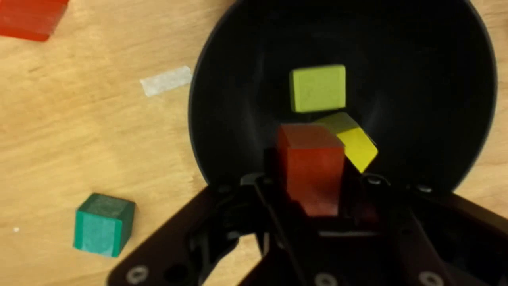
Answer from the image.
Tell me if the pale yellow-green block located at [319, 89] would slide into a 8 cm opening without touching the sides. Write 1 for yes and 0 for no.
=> 1
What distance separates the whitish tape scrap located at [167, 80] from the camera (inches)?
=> around 8.7 in
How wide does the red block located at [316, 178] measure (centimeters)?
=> around 3.0 cm
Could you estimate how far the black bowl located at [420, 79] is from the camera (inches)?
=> around 7.7 in
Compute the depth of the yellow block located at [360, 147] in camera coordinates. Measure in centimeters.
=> around 19.2 cm
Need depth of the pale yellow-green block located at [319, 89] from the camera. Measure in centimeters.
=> around 18.9 cm
